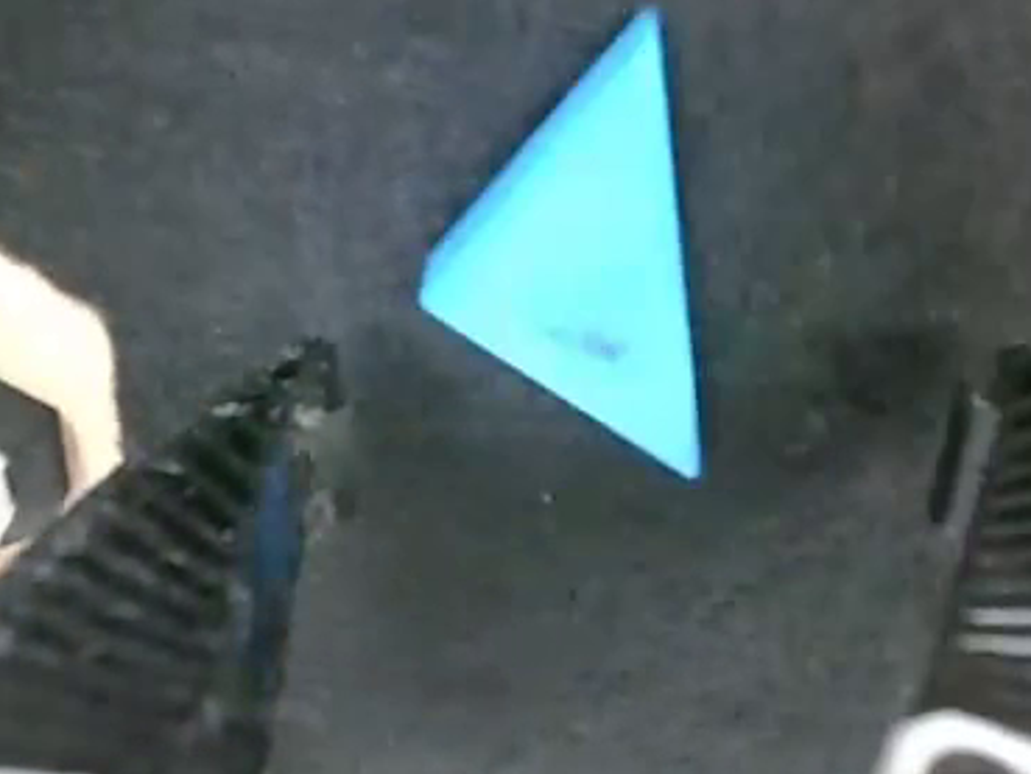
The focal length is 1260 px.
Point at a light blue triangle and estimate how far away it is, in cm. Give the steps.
Pixel: (582, 255)
Edge pixels: (422, 267), (684, 243)
Span in pixels = sqrt((684 - 422)^2 + (267 - 243)^2) = 263 px
Actual span: about 2.5 cm
Distance from the camera = focal length * actual span / span in pixels = 1260 * 2.5 / 263 = 12.0 cm
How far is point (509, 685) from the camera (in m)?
0.153
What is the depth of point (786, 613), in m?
0.143
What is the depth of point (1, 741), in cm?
8.0
